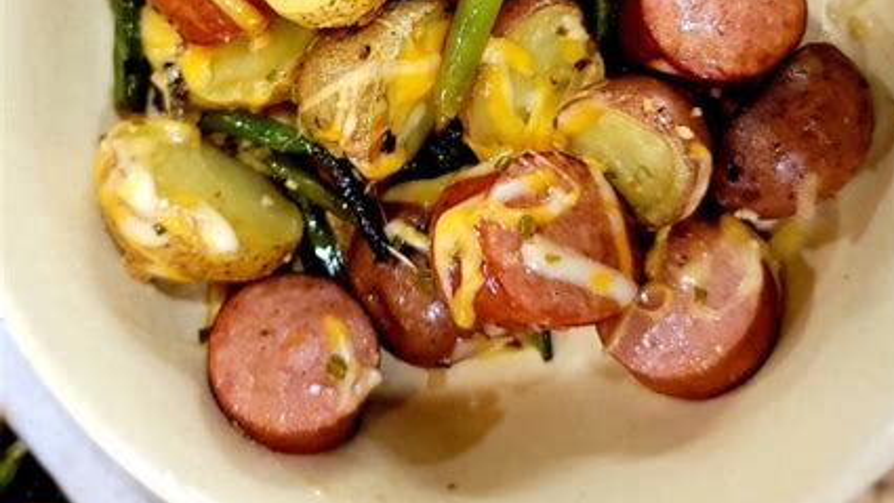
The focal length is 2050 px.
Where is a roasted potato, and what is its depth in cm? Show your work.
Position in the image: (190, 207)
Edge pixels: (97, 154), (285, 259)
Apparent span = √((285 − 97)² + (259 − 154)²) = 215 px
True span ≈ 3.7 cm
Distance = focal length × true span / apparent span = 2050 × 3.7 / 215 = 35.3 cm
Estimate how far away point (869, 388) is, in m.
0.330
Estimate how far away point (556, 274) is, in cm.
33.7
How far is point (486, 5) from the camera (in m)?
0.350
